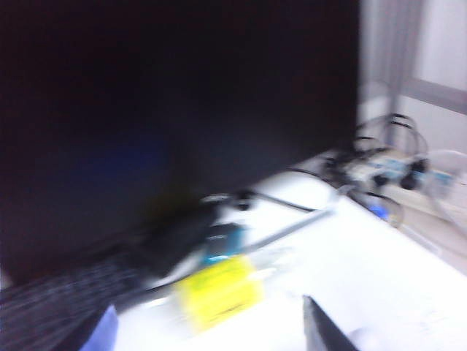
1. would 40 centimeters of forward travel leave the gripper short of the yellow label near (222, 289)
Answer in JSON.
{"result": false}
